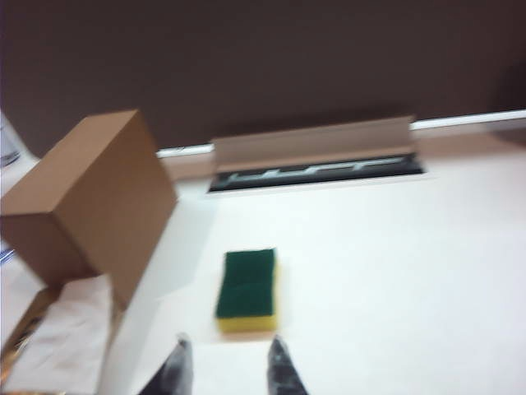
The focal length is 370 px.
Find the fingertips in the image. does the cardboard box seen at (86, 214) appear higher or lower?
higher

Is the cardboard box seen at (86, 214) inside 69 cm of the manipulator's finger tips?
yes

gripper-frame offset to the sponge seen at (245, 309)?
left by 2.1 cm, down by 24.9 cm, forward by 23.3 cm

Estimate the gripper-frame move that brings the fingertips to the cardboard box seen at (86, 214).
left by 20.4 cm, down by 16.0 cm, forward by 28.8 cm

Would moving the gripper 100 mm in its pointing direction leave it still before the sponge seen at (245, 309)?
yes

